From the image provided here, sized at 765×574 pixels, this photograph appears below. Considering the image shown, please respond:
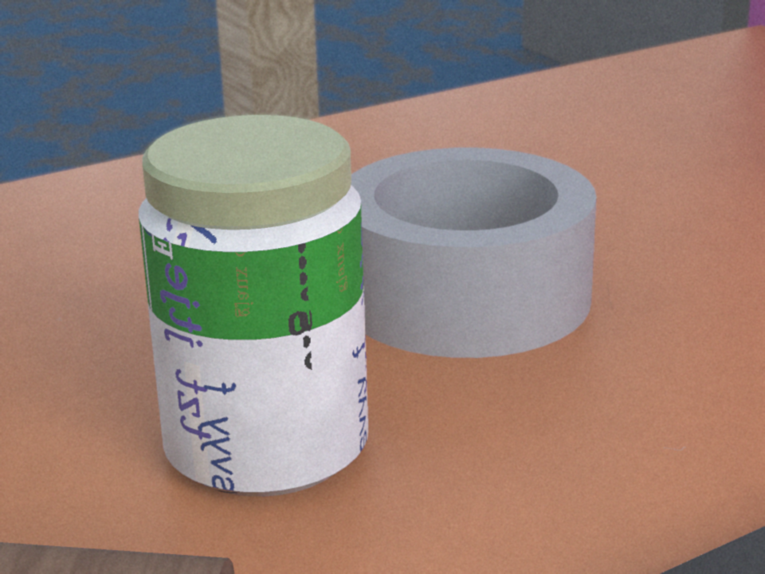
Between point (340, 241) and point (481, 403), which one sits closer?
point (340, 241)

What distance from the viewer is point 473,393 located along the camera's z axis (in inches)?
20.88

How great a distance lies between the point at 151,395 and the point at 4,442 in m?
0.06

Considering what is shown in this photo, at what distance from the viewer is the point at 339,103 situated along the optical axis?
2.83 meters

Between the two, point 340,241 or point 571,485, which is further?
point 571,485

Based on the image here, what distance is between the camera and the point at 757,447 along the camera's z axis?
0.49 meters

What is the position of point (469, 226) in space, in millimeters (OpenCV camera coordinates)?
(39, -27, 629)

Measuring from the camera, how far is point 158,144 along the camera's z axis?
0.45 metres

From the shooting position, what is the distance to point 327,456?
1.537ft

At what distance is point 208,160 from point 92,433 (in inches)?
5.02

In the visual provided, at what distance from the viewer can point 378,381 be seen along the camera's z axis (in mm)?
540

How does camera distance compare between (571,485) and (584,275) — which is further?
(584,275)

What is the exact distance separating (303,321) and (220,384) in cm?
3.4

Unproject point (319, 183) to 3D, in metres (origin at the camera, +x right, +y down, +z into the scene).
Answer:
(-0.019, -0.032, 0.431)

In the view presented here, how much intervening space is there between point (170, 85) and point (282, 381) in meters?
2.59

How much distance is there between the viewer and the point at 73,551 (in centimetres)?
40.6

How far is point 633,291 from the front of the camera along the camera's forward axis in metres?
0.60
